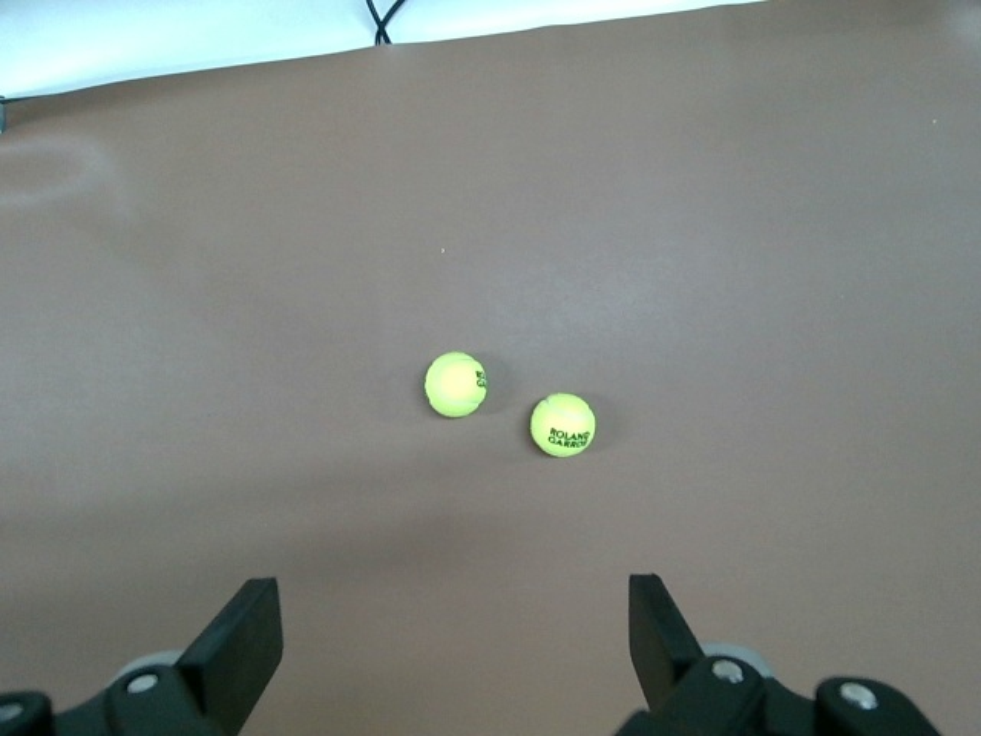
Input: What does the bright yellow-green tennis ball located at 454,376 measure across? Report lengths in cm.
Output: Approximately 6.6 centimetres.
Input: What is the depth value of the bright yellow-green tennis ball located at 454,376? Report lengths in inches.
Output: Approximately 24.0 inches.
